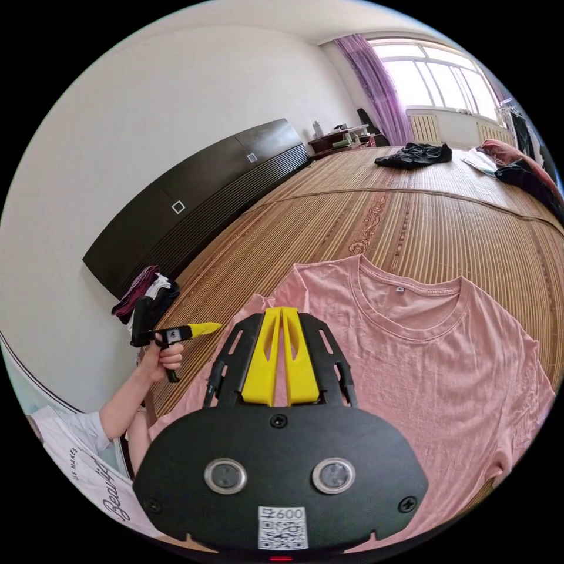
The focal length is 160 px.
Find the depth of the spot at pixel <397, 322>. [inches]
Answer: 8.9 inches
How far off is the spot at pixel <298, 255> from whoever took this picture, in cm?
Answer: 46.0 centimetres
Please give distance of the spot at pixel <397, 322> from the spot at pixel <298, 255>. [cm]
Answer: 31.0 centimetres
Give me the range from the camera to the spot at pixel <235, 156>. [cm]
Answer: 106.2 centimetres
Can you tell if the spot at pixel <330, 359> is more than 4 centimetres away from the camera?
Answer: yes
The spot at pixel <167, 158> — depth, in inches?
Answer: 30.9 inches
